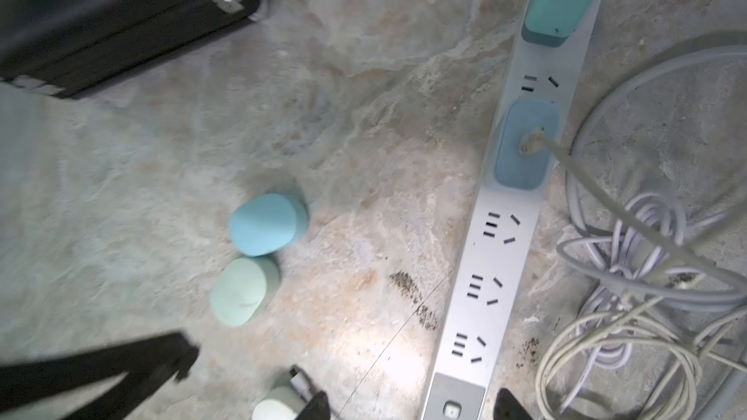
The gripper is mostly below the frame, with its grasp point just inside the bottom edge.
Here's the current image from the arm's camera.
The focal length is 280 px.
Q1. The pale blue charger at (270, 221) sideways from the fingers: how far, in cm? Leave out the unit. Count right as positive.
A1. -10.7

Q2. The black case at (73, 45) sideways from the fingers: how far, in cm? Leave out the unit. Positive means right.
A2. -24.0

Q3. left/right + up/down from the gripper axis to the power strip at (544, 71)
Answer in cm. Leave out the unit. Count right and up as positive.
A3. +8.5, +10.1

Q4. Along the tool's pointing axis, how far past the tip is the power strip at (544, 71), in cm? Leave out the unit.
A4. 14.2

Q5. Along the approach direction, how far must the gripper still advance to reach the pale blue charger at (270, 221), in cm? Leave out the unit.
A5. 13.8

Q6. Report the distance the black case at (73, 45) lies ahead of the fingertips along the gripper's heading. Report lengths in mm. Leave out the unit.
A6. 174

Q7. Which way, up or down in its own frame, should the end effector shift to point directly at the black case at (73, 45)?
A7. up

